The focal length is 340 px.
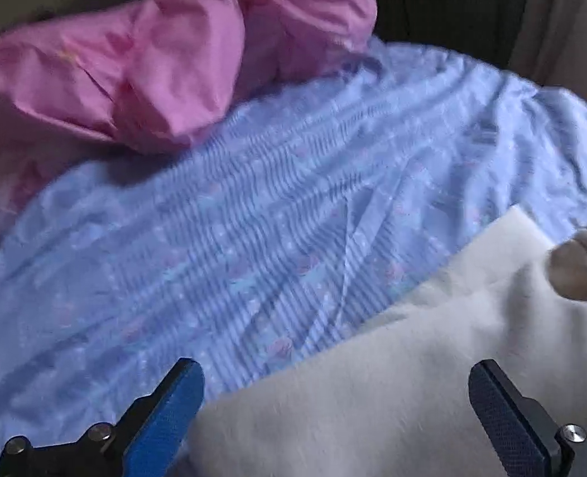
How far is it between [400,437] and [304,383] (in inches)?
2.14

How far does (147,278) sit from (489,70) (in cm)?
61.3

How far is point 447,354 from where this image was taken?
0.160 metres

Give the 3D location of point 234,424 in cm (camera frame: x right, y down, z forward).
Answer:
(-3.1, 9.0, 14.7)

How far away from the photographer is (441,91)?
1.397 feet

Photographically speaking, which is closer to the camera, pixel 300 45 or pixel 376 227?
pixel 376 227

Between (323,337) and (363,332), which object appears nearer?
(363,332)

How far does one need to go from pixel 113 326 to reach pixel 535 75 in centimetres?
140.0

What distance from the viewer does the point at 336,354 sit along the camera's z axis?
0.160m

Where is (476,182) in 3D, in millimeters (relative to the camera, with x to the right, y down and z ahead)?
(175, -57, 294)

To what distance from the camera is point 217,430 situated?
149 mm

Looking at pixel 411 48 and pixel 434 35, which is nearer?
pixel 411 48

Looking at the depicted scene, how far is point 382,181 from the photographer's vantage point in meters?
0.316

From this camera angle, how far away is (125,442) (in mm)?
65

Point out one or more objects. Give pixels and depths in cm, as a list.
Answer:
- blue striped bedsheet (256,234): 28.3 cm

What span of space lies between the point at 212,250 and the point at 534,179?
0.327 meters

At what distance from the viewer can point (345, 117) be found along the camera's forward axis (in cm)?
36.7

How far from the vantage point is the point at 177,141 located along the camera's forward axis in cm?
33.8
